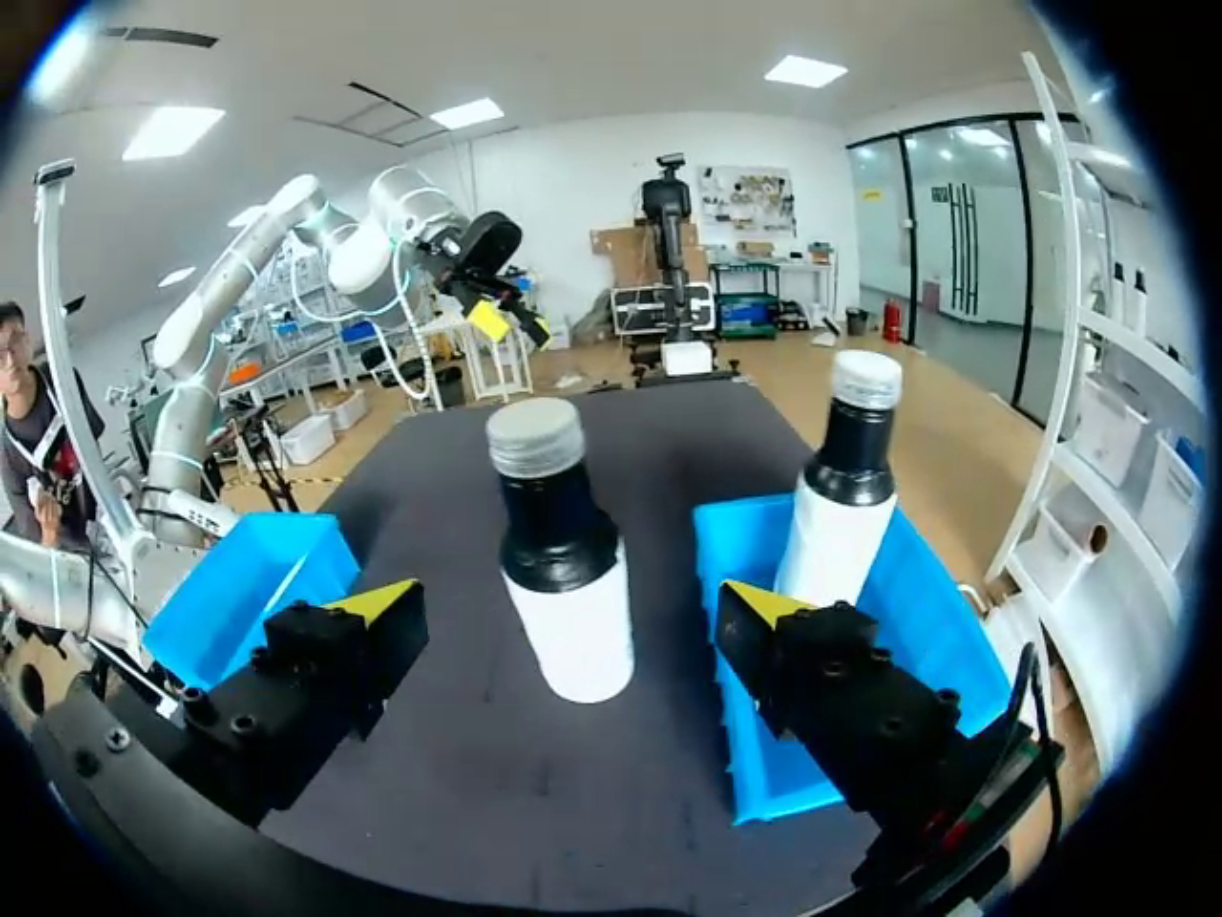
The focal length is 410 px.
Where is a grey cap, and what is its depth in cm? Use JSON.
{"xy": [537, 440], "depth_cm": 15.8}
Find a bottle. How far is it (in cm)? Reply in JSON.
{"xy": [562, 549], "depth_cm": 17.9}
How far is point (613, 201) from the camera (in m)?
3.70
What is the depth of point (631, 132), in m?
3.31
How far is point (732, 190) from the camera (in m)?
3.57
